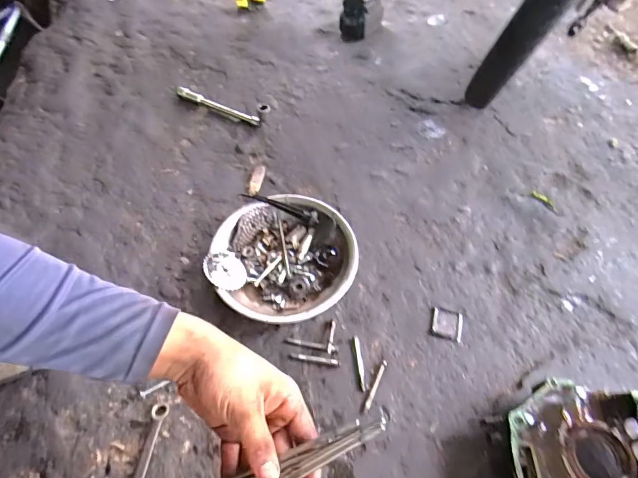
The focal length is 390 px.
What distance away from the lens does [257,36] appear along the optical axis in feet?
3.31

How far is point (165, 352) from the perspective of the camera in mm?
313

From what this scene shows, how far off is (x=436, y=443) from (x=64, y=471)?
1.384 ft

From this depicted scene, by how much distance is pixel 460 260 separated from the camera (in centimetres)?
60.3

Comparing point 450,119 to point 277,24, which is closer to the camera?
point 450,119

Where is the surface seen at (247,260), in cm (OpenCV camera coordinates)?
(-10.8, 3.3, 59.4)

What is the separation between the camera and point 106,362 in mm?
309

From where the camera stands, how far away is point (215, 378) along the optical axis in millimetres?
300

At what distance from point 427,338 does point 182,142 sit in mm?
578

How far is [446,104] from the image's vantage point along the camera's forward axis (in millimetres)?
821

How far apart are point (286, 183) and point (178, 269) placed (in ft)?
0.79

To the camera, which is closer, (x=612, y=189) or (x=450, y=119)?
(x=612, y=189)

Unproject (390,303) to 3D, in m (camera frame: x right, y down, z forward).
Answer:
(0.103, 0.093, 0.564)

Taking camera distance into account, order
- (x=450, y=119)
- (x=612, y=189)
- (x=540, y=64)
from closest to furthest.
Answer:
(x=612, y=189)
(x=450, y=119)
(x=540, y=64)

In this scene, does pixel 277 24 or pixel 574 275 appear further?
pixel 277 24

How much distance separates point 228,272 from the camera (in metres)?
0.56

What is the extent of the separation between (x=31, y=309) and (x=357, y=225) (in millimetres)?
461

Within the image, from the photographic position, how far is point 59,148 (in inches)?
28.50

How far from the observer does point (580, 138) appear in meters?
0.75

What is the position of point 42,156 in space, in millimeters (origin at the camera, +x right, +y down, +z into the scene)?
(-502, -150, 712)

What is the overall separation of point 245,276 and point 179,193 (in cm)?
22.6

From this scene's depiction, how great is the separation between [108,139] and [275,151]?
313 mm

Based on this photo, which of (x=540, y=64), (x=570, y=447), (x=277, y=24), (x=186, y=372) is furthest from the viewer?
(x=277, y=24)
